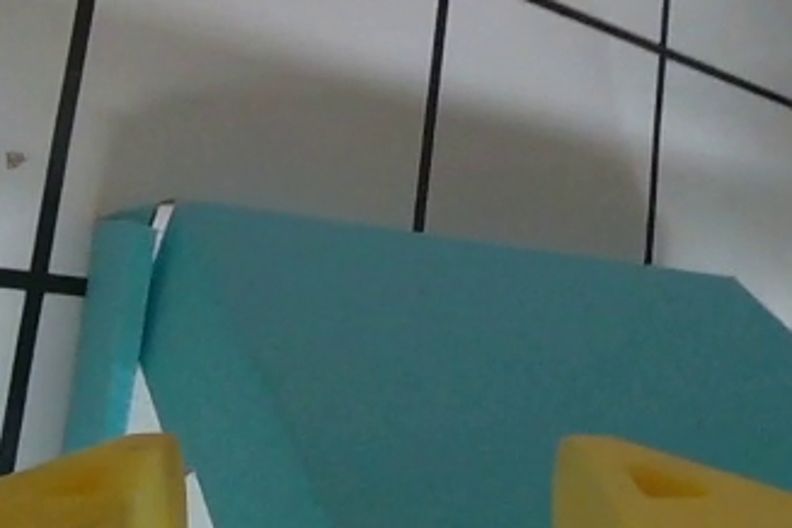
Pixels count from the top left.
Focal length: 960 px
Q1. Left or right: which way must the jaws travel to line up with the paper box near (551,417)?
A1. right

Q2. Estimate the distance from the camera to the paper box near (551,417).
A2. about 18.2 centimetres

